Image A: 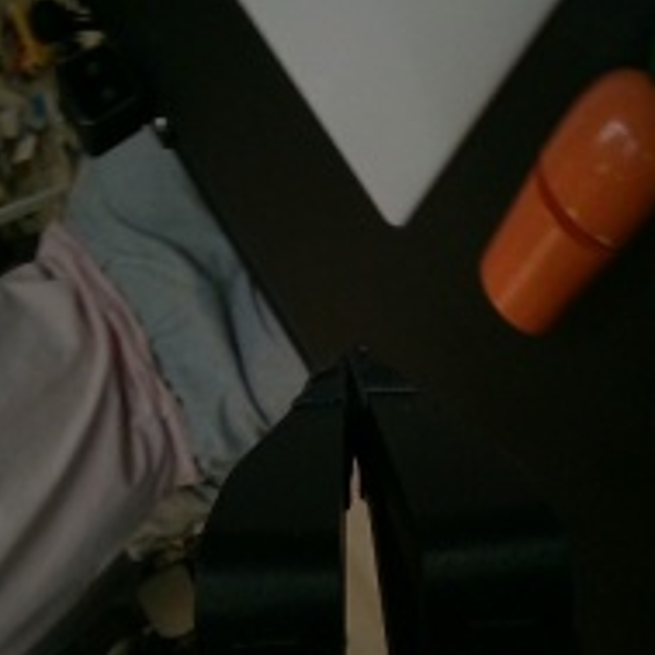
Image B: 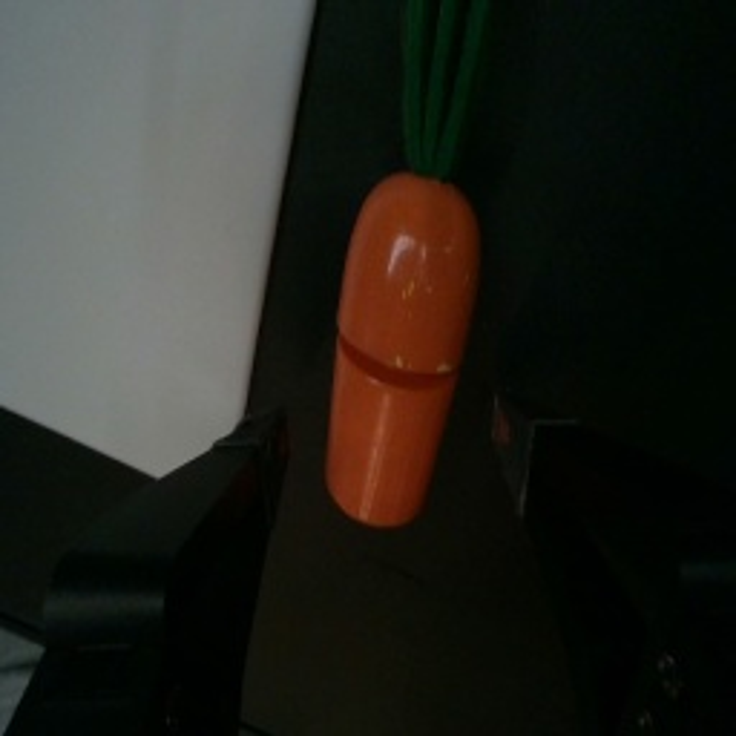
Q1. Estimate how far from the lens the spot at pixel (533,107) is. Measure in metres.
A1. 0.121 meters or so.

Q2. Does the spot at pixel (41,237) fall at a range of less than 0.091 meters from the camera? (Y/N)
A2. N

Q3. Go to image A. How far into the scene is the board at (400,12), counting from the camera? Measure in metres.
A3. Maybe 0.209 meters.

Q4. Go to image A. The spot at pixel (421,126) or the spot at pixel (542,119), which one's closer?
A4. The spot at pixel (542,119), by the look of it.

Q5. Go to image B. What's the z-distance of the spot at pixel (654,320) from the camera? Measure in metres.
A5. Looks like 0.132 meters.

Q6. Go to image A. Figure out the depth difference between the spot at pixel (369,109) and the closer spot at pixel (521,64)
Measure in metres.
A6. Something like 0.041 meters.

